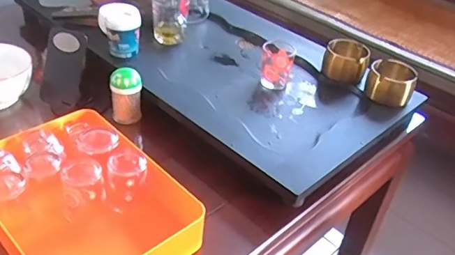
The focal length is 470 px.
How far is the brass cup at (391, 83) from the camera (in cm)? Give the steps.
Opposite edges: (367, 75), (414, 89)
Actual size ≈ 8.3 cm
Size in pixels = √((414 - 367)² + (89 - 75)²) = 49 px
Depth = focal length × actual size / size in pixels = 470 × 8.3 / 49 = 79.6 cm
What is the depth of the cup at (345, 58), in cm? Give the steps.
Opposite edges: (324, 53), (367, 67)
Actual size ≈ 8.3 cm
Size in pixels = √((367 - 324)² + (67 - 53)²) = 45 px
Depth = focal length × actual size / size in pixels = 470 × 8.3 / 45 = 86.7 cm
